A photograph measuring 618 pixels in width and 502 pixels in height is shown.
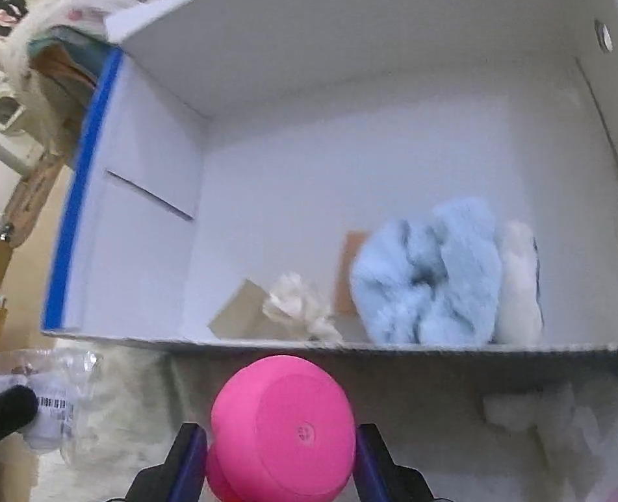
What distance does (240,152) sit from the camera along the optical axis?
1.067 ft

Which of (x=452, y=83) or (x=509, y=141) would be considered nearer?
(x=509, y=141)

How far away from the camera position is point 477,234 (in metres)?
0.176

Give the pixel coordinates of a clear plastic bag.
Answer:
(50, 397)

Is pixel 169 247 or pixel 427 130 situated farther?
pixel 169 247

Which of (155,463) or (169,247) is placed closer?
(155,463)

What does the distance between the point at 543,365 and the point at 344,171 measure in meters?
0.177

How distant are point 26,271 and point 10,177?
1132 mm

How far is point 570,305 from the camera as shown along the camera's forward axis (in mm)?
189

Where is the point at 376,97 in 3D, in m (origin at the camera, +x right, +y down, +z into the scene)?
(0.052, -0.118, 0.288)

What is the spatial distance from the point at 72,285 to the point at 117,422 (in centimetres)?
12.7

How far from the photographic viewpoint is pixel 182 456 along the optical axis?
0.281ft

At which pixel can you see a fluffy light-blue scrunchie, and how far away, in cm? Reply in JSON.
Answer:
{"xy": [433, 274], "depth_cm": 20.1}

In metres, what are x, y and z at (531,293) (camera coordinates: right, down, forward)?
(0.103, 0.015, 0.166)

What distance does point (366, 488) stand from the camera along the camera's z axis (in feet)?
0.284

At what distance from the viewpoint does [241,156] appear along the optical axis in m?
0.323

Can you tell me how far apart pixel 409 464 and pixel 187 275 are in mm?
214

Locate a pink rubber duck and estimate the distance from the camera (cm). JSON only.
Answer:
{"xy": [284, 443], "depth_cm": 9.3}

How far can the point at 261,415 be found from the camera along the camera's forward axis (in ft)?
0.311

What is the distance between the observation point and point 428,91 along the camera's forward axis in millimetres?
272
